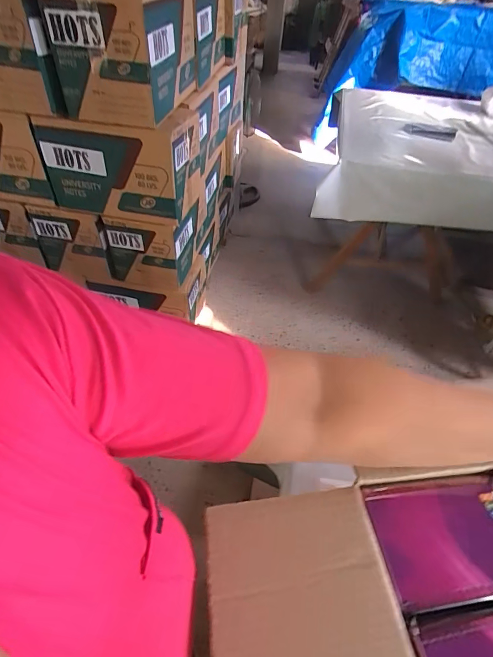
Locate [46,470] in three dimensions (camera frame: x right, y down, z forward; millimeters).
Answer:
(-102, 73, 186)

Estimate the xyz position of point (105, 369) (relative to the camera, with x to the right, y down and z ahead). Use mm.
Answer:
(-81, 23, 209)

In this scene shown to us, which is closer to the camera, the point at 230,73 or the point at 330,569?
the point at 330,569

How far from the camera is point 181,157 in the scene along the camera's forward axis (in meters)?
1.11

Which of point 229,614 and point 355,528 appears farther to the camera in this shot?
point 355,528

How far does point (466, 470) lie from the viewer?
35.7 centimetres

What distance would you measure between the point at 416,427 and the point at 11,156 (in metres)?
1.37

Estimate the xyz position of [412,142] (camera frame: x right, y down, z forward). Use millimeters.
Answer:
(807, -907, 1774)

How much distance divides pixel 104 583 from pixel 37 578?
1.92 inches

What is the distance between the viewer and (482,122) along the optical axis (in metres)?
2.04

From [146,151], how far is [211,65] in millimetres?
514

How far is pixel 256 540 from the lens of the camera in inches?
12.28

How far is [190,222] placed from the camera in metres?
1.40

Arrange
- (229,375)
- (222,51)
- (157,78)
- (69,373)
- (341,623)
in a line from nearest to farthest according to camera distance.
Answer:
(69,373)
(229,375)
(341,623)
(157,78)
(222,51)

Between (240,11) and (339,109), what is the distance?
96.6cm

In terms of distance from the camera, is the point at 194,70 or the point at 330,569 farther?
the point at 194,70

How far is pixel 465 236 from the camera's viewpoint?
222.0cm

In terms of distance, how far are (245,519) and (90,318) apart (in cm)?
22.5

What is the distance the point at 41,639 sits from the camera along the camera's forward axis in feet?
0.57

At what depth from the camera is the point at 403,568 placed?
29.6 cm

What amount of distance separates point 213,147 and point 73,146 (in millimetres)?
650

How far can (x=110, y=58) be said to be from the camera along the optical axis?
3.022 ft

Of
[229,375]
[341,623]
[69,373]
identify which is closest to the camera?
[69,373]
